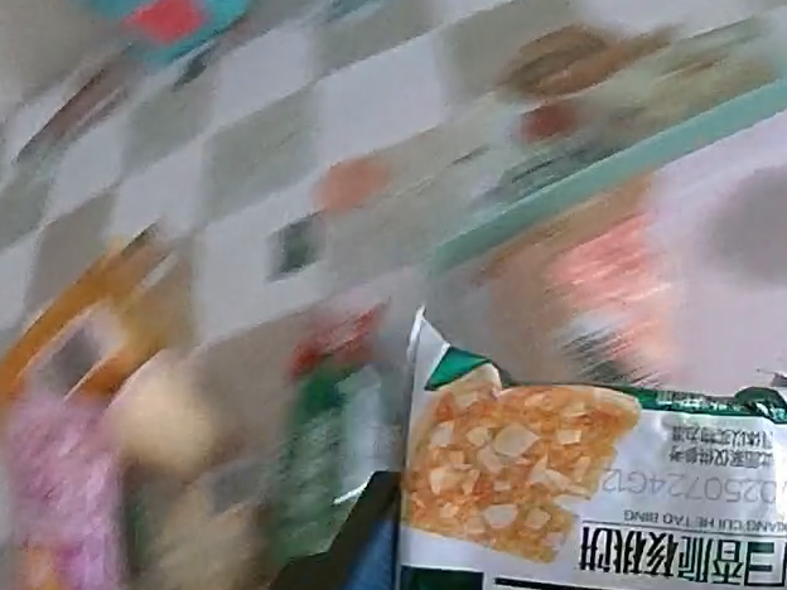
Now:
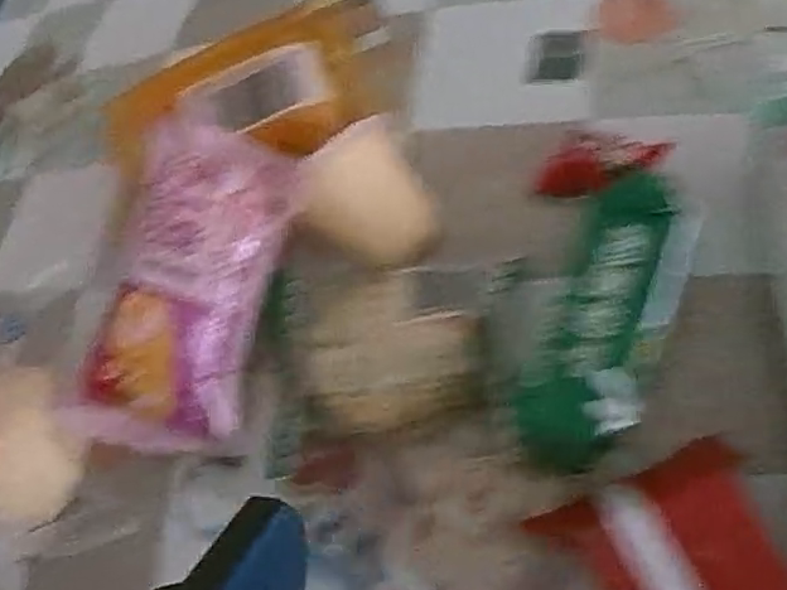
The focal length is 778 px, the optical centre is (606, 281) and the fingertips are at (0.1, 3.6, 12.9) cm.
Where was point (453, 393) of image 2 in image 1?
[255, 569]
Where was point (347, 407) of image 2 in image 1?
out of view
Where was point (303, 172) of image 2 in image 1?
[111, 420]
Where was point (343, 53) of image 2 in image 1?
[133, 298]
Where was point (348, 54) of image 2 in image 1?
[138, 297]
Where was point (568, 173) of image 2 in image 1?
[308, 359]
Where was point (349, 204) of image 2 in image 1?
[146, 438]
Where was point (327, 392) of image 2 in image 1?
[180, 585]
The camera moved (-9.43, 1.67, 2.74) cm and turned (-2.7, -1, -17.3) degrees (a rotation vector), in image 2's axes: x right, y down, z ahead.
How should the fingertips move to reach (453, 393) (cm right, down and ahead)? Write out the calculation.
Match in image 1: (255, 569)
Lens distortion: too large to triangulate
Depth ≈ 20.5 cm
Right of the camera = (x - centre x) * depth / focal length = (453 - 606) * 20.5 / 778 = -4.0 cm
Down from the camera = (y - centre y) * depth / focal length = (393 - 281) * 20.5 / 778 = 3.0 cm
Offset = (right, down, depth) - fingertips = (-4.0, 3.0, 20.5) - (0.1, 3.6, 12.9) = (-4.1, -0.6, 7.6) cm
Between the fingers? no
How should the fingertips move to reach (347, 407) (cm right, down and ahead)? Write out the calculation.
Match in image 1: out of view, so can't triangulate
Depth ≈ 20.5 cm
Right of the camera ≈ -7.2 cm
Down from the camera ≈ 3.5 cm
Offset = (right, down, depth) - fingertips = (-7.2, 3.5, 20.5) - (0.1, 3.6, 12.9) = (-7.3, -0.1, 7.6) cm
Between the fingers? no
